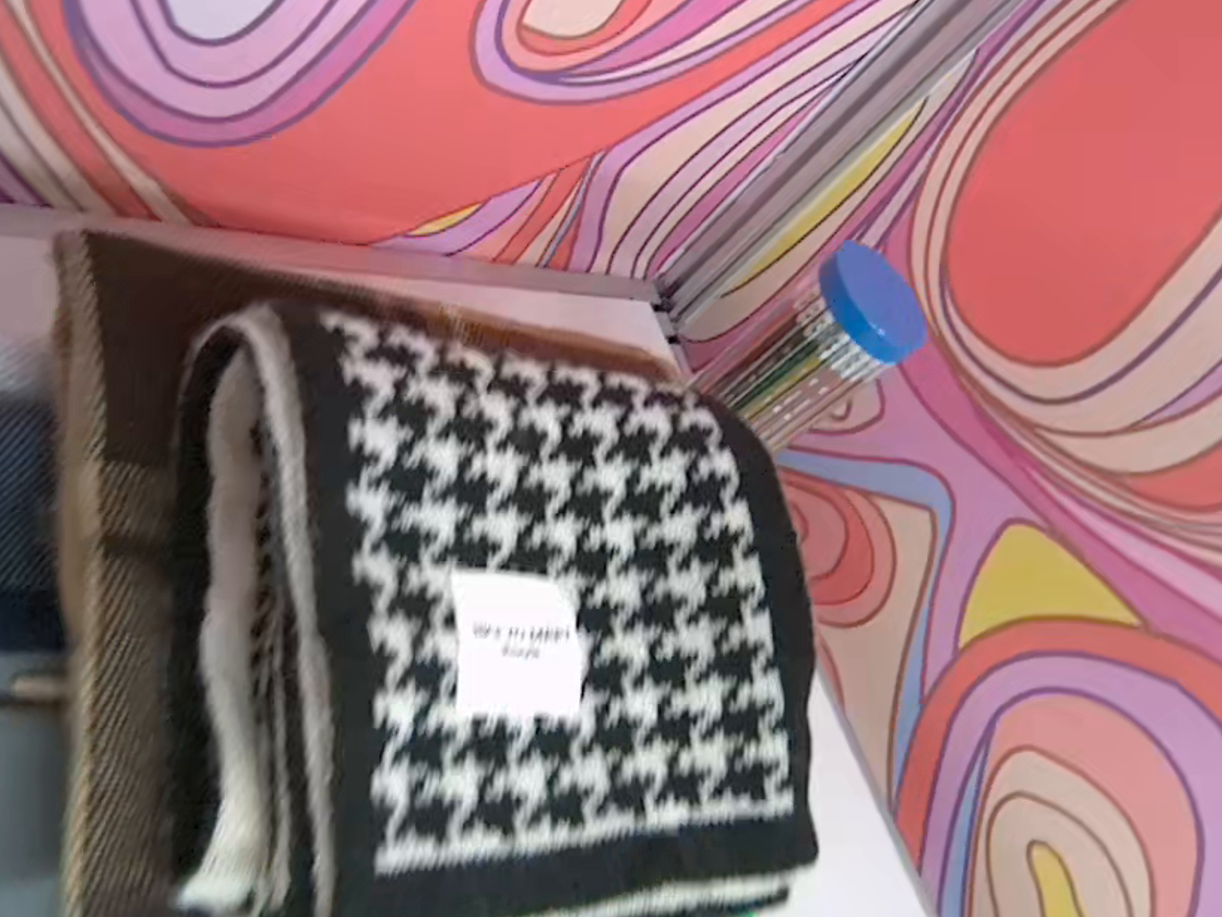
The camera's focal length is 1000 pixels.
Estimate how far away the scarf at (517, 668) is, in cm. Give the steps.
Physical size ≈ 21.3 cm
Edges: (173, 673), (811, 664)
Size in the image = sqrt((811 - 173)^2 + (673 - 664)^2) = 638 px
Distance from the camera = focal length * physical size / size in the image = 1000 * 21.3 / 638 = 33.4 cm
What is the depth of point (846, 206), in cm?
75.5
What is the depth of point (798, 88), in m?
0.70
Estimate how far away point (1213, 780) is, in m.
0.59
